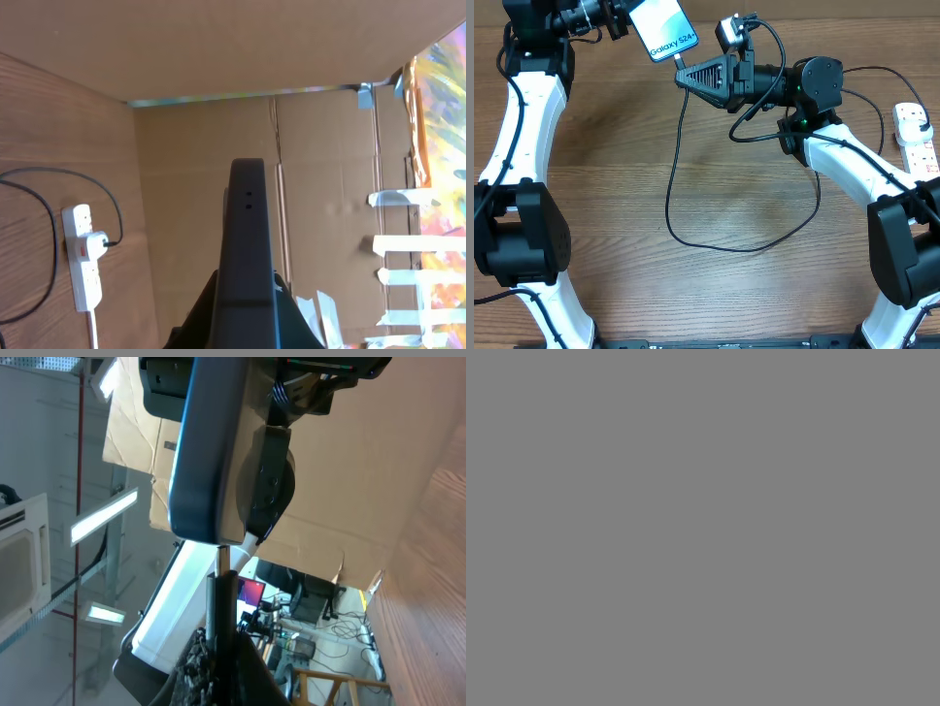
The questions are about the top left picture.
Can you tell how far the black plug @ (x=111, y=243) is from the camera?
[A] 25.8 inches [B] 8.7 inches [C] 15.0 inches
=> A
What distance separates the point at (x=347, y=212) from the camera?
[A] 37.7 inches [B] 9.4 inches [C] 18.8 inches [D] 75.7 inches
=> A
If I drew a straight line from the point at (x=156, y=271) to the point at (x=347, y=212), how long would it be?
[A] 76.9 inches [B] 43.8 inches [C] 25.0 inches
=> C
Would you say the point at (x=186, y=46) or the point at (x=324, y=272) is farther from the camera?
[A] the point at (x=186, y=46) [B] the point at (x=324, y=272)
=> B
From the camera, how far is the point at (x=90, y=316)?
[A] 6.5 inches [B] 25.9 inches [C] 12.9 inches
=> B
